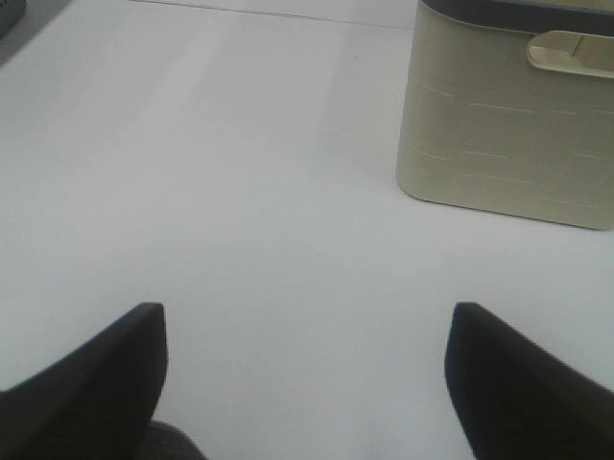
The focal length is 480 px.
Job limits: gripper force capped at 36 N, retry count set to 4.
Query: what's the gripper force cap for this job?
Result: 36 N
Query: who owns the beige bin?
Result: can't tell from the photo
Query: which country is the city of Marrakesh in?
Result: Morocco
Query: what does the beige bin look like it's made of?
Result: It looks like molded plastic.
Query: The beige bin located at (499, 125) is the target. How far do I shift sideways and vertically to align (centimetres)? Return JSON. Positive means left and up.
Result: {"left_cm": -15.3, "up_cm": 0.4}
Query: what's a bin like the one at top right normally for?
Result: holding or storing items
